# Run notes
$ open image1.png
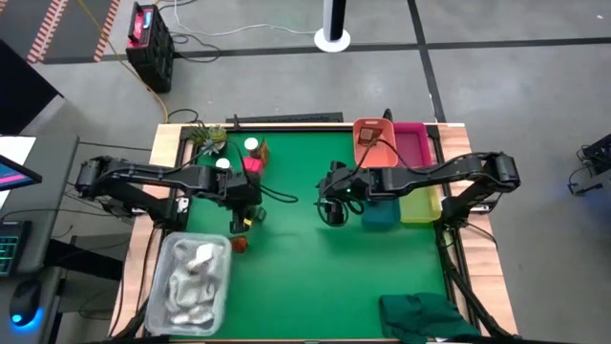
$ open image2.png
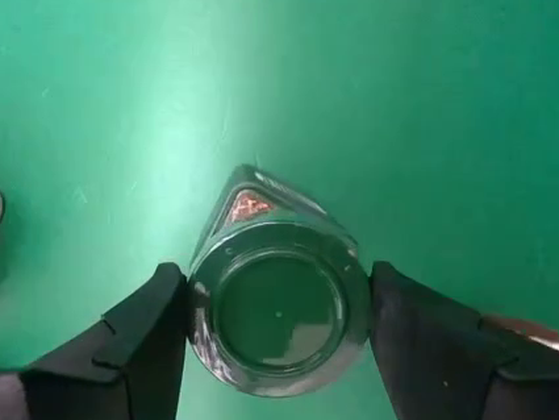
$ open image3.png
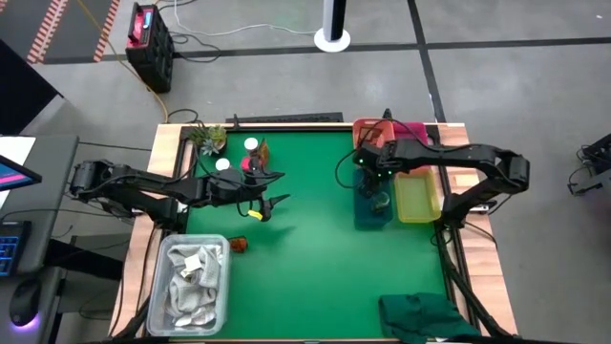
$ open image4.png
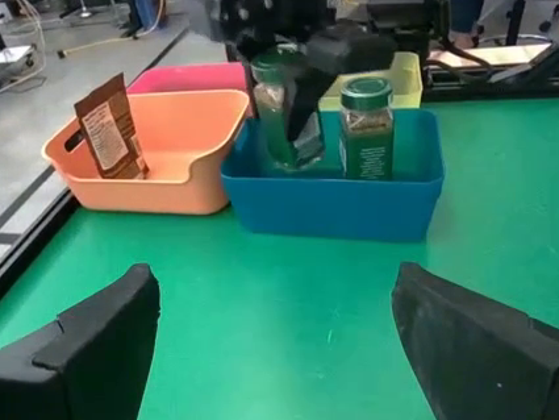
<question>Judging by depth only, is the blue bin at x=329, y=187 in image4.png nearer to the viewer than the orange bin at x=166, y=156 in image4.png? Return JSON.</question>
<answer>{"answer": true}</answer>
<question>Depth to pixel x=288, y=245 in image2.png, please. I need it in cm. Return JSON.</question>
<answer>{"answer_cm": 10.7}</answer>
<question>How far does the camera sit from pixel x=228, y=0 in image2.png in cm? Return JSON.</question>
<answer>{"answer_cm": 20.4}</answer>
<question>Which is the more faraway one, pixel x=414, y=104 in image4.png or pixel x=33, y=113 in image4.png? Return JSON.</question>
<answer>{"answer": "pixel x=33, y=113 in image4.png"}</answer>
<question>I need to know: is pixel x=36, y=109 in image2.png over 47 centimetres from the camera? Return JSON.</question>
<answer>{"answer": false}</answer>
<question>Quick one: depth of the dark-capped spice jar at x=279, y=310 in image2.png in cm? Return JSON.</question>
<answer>{"answer_cm": 10.7}</answer>
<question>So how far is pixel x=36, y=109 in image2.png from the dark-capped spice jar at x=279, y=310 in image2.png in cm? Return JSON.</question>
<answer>{"answer_cm": 17.0}</answer>
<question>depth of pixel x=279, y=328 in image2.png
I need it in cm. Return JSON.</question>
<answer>{"answer_cm": 10.7}</answer>
